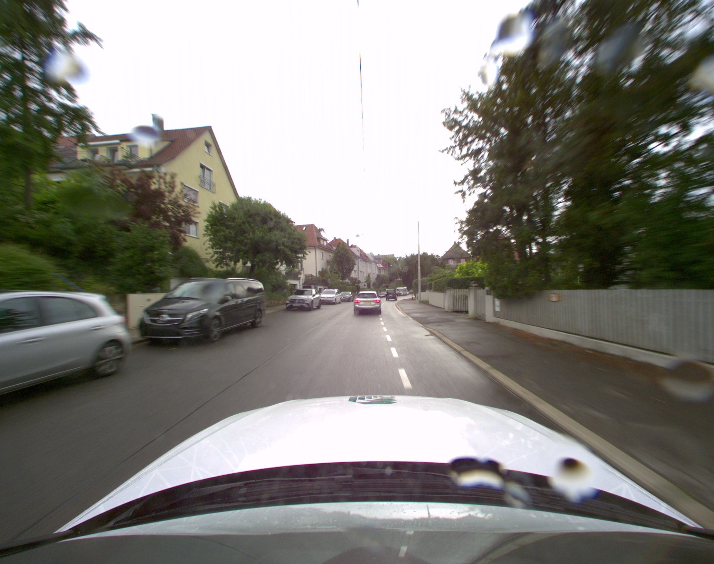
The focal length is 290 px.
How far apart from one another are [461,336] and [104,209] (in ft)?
45.9

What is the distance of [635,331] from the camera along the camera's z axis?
485 centimetres

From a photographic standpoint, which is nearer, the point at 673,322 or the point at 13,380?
the point at 13,380

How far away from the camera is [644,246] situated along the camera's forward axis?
477cm

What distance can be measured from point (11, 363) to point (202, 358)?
2748mm

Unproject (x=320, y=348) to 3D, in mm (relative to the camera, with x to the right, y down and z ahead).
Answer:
(-918, 1671, 7340)

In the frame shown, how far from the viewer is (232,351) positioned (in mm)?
7010

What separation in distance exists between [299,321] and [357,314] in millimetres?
4692

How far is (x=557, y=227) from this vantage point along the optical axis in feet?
22.0

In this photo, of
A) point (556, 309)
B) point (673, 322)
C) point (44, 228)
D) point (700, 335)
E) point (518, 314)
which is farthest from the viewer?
point (44, 228)

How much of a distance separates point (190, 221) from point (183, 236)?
8.21 feet

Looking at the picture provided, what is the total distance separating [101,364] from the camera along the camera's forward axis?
16.8 feet

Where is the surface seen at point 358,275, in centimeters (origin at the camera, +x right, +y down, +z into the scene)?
(49, -149, 7343)

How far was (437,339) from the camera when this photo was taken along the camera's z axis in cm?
795

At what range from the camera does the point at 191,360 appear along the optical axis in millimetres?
6134

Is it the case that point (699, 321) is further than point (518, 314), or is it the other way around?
point (518, 314)

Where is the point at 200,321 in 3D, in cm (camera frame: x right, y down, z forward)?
(-431, 108, 812)

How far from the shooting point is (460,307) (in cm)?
1683

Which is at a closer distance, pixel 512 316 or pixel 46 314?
pixel 46 314

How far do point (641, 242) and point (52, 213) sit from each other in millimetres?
17186

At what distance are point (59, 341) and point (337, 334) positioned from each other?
6.18 meters

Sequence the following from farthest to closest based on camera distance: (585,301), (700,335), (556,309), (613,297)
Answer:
(556,309)
(585,301)
(613,297)
(700,335)

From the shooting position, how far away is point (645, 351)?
15.2ft
